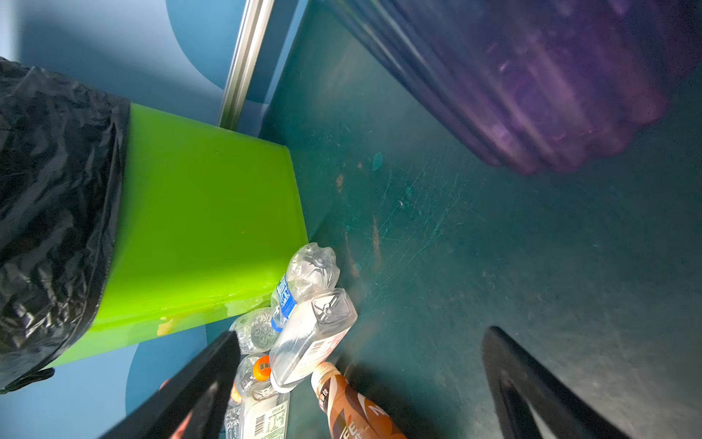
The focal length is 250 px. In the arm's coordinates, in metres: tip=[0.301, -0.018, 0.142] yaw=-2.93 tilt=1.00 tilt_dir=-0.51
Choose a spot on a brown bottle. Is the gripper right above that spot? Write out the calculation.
Brown bottle: pixel (357, 418)
Where the gripper would land: (487, 290)
Error right in the picture ≈ -0.104 m
Error up in the picture ≈ -0.115 m
Picture right, in the arm's axes = (cos(yaw), sin(yaw)) = (cos(-2.93), sin(-2.93)) = (-0.978, -0.210)
Picture up, in the arm's axes = (-sin(yaw), cos(yaw)) = (0.210, -0.978)
Move = error right × picture right + error up × picture up = -0.104 × (-0.978, -0.210) + (-0.115) × (0.210, -0.978) = (0.078, 0.134) m
Target = tip + move = (0.301, -0.018) + (0.078, 0.134) = (0.379, 0.116) m
Length of the move = √(0.078² + 0.134²) = 0.155 m
Lined up (within 0.02 m)? 0.155 ≥ 0.02, so no
